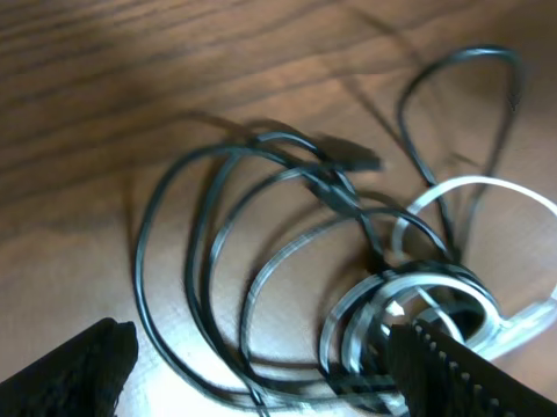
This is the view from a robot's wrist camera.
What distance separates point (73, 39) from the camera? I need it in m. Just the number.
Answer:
0.162
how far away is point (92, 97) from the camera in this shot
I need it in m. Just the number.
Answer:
0.164
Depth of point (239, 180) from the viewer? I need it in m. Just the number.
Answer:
0.189
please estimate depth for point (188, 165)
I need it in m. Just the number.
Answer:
0.179
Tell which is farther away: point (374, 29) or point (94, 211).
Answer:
point (374, 29)
